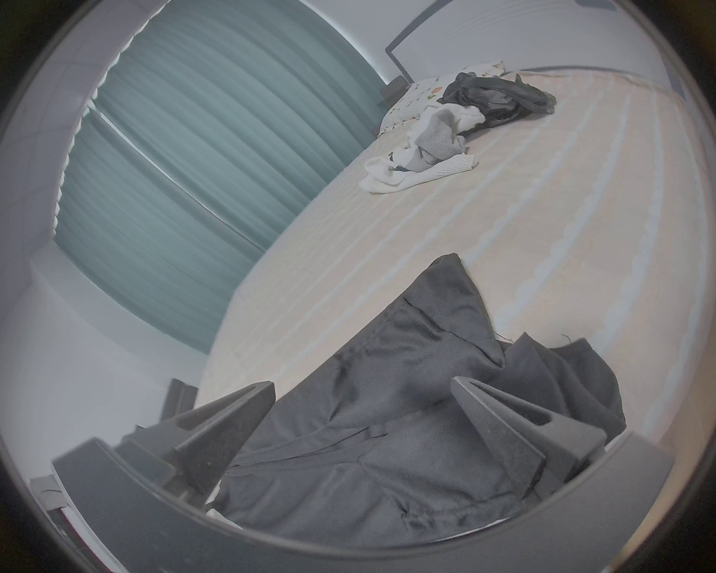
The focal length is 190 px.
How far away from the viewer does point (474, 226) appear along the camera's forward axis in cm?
21.4

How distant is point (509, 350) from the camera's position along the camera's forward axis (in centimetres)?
11.3

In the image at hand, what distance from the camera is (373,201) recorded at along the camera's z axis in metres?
0.451

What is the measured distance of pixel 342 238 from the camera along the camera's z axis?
444mm

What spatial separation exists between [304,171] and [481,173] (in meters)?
1.425

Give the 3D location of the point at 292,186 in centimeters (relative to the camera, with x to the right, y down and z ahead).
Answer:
(-51.3, -78.9, 136.4)

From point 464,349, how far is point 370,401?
0.098 metres

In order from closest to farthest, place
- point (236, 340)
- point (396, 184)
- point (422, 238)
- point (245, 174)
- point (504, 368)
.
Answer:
point (504, 368) < point (422, 238) < point (396, 184) < point (236, 340) < point (245, 174)

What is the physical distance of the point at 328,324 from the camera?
29.7 centimetres

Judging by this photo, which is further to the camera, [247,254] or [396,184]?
[247,254]

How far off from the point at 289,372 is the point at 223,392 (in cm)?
33.4

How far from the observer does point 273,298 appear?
531 millimetres

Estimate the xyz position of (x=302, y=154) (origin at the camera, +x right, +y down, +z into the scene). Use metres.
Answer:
(-0.421, -1.002, 1.250)

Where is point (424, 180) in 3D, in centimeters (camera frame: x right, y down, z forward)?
(13.4, -21.4, 34.6)

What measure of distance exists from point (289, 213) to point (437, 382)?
5.328 ft

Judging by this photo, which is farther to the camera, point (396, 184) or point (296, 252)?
point (296, 252)

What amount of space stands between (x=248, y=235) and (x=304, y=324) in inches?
57.90

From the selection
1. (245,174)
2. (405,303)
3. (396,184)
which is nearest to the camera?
(405,303)

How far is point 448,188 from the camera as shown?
28.8 centimetres

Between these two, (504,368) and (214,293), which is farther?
(214,293)

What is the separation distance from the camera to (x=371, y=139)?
132.1cm

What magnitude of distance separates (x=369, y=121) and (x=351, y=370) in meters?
1.740

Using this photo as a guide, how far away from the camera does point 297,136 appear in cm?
116.2
